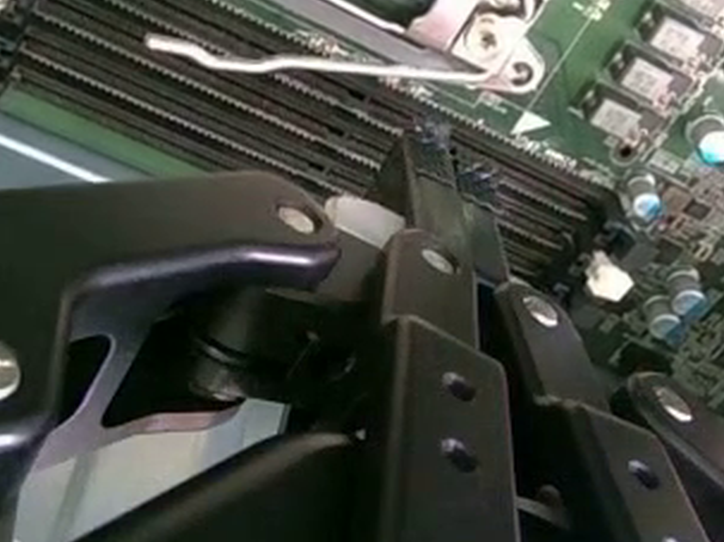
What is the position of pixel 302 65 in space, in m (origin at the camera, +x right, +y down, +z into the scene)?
(-0.013, -0.044, 0.201)

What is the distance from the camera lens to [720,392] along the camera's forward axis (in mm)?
261

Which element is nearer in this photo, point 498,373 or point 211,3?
point 498,373

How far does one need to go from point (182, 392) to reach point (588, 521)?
0.047 meters

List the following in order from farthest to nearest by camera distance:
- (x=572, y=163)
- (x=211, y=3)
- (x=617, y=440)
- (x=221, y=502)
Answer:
(x=572, y=163) → (x=211, y=3) → (x=617, y=440) → (x=221, y=502)

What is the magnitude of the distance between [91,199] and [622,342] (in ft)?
0.601

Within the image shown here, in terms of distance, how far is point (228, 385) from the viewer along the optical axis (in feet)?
0.357

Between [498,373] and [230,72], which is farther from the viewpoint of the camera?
[230,72]

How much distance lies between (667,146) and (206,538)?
171mm

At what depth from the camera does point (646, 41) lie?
193 millimetres

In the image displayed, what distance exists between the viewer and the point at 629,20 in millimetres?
196

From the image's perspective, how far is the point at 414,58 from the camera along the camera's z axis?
202 millimetres

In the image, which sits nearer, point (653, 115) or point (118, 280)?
point (118, 280)

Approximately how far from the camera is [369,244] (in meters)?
0.125

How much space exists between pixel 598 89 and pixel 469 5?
3.6 cm

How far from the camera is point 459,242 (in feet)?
0.426

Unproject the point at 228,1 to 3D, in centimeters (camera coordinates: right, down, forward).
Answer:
(-2.8, -5.6, 19.5)

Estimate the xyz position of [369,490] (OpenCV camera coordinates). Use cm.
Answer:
(0.1, 1.8, 7.8)

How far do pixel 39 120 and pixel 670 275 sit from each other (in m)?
0.155

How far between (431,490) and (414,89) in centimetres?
14.3

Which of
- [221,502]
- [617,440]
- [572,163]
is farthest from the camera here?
[572,163]

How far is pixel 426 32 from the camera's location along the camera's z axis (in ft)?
0.628

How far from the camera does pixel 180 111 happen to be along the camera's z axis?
209mm
